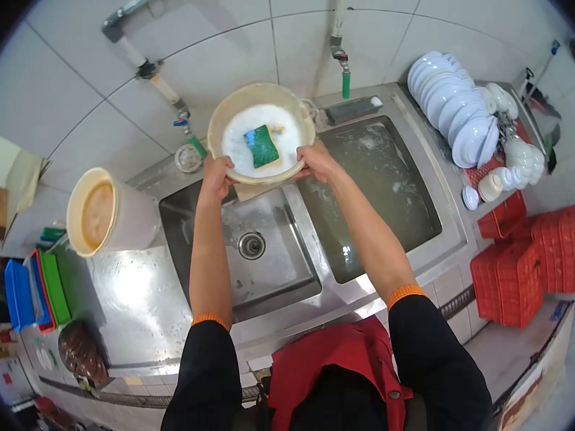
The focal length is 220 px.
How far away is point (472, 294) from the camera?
1246 mm

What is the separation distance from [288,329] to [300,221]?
31.2 cm

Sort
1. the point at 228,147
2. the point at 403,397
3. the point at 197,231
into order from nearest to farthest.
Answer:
the point at 403,397 → the point at 197,231 → the point at 228,147

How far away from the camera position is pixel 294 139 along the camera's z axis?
21.01 inches

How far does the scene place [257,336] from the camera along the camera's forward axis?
570mm

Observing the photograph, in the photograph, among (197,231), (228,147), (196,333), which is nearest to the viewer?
(196,333)

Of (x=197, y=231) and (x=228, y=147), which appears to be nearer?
(x=197, y=231)

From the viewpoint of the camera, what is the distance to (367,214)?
37.7 centimetres

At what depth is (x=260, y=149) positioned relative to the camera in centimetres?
51.8

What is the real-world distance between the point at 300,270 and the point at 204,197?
59.4cm

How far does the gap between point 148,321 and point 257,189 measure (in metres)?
0.591

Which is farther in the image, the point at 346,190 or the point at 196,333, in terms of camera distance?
the point at 346,190

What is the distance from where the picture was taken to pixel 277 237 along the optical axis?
3.071 ft

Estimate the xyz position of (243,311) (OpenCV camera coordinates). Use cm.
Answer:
(-19.0, 41.1, 87.7)

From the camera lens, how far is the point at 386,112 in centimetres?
67.3

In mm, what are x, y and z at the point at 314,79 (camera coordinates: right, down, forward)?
(77, -407, 568)

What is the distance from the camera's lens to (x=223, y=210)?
96.2 centimetres

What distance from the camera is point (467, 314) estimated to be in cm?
121.3

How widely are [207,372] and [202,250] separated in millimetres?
213

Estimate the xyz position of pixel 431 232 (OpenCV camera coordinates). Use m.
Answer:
(0.505, 0.057, 0.654)

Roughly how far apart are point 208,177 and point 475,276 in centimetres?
190.5

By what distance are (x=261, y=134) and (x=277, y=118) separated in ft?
0.221
